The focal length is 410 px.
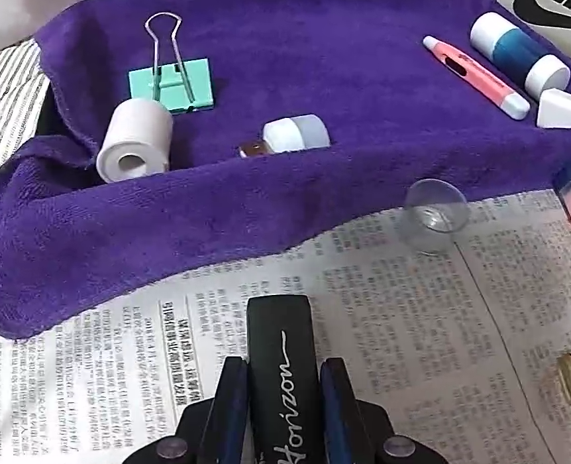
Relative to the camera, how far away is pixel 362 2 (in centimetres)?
28.2

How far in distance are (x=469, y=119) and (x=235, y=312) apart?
171 mm

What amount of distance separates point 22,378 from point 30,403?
0.034 ft

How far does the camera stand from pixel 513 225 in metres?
0.17

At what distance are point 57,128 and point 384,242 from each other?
149mm

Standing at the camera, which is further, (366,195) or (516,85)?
(516,85)

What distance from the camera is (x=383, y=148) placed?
14.2cm

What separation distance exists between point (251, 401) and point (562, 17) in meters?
0.41

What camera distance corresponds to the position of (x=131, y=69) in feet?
0.74

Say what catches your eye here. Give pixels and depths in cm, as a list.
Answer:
- newspaper (91, 370): 12.4 cm

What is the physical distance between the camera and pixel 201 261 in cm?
14.9

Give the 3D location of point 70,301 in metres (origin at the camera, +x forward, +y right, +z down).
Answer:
(0.133, -0.079, 0.024)

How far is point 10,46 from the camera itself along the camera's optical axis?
0.890 feet

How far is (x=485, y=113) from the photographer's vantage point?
0.716 ft

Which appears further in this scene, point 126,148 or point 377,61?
point 377,61

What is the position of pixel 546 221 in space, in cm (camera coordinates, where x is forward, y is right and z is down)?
(17.8, 13.4, -0.8)

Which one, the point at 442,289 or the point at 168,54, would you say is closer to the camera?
the point at 442,289

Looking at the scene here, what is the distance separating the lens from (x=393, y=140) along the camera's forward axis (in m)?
0.14
